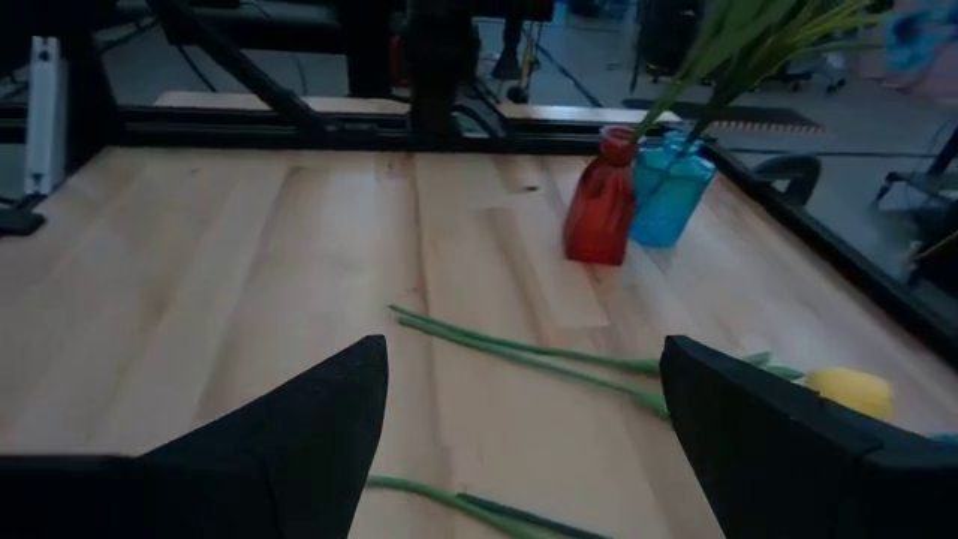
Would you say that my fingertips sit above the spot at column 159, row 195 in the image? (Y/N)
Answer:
N
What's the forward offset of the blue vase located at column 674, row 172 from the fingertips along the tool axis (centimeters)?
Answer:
about 32.2 centimeters
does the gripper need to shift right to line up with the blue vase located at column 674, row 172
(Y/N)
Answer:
Y
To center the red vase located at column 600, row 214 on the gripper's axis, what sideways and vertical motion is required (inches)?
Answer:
3.4 inches right / 1.7 inches down
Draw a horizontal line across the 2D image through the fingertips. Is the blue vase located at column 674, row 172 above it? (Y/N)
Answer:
Y
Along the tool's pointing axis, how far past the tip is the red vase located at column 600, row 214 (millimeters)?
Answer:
about 302 millimeters
